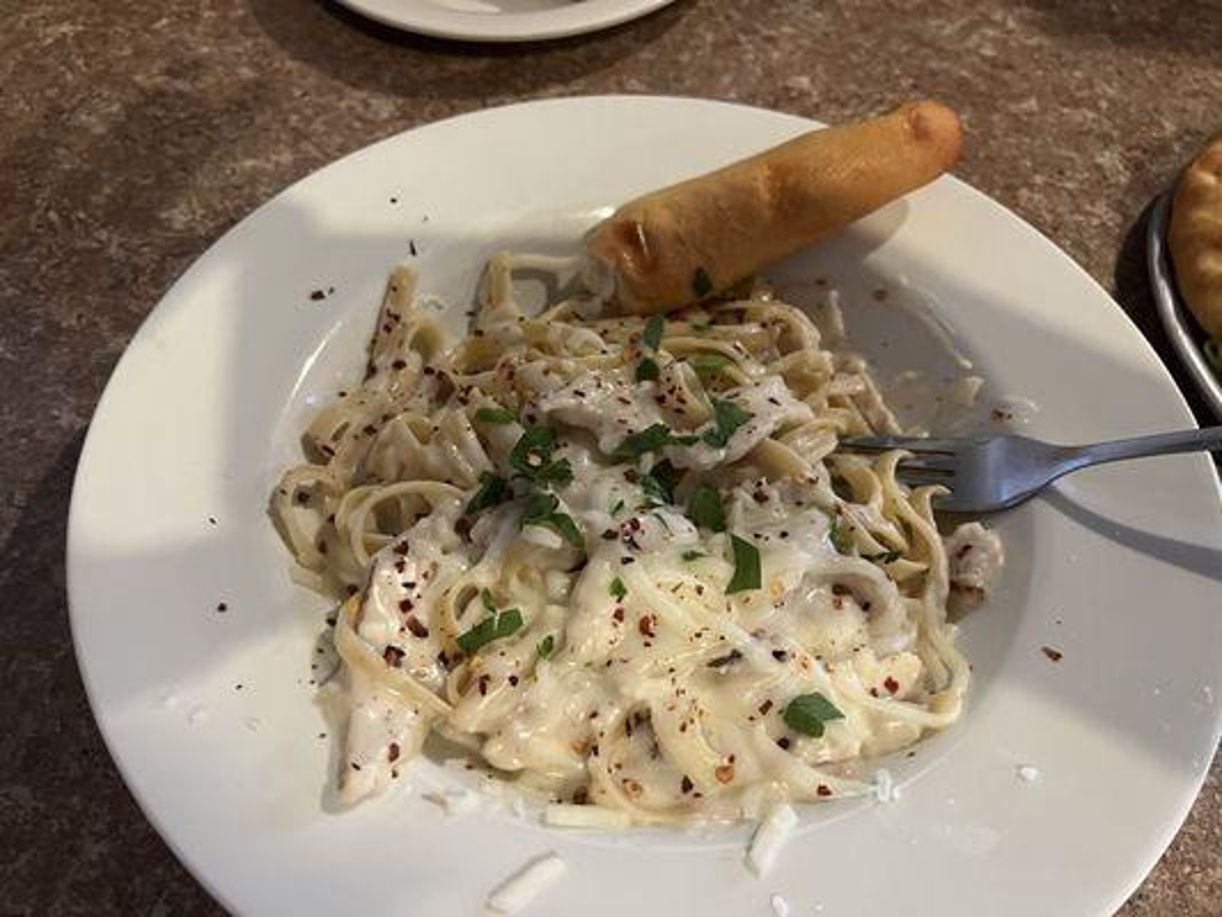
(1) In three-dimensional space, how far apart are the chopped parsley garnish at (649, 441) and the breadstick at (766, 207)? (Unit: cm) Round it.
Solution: 8
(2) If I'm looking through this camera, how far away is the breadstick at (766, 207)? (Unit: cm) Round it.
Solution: 52
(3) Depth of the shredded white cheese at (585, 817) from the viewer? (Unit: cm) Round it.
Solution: 43
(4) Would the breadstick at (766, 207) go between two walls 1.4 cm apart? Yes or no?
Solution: No
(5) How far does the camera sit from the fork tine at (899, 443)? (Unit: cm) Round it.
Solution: 51
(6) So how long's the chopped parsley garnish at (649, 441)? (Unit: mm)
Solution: 20
